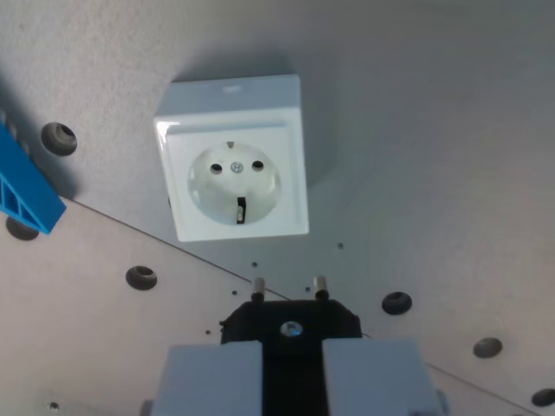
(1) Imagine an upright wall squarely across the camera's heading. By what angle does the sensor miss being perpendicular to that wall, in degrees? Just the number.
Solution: 29
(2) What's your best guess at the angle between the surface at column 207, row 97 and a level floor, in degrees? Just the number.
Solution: 87
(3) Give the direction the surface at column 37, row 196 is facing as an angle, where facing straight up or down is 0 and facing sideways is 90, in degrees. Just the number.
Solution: 89
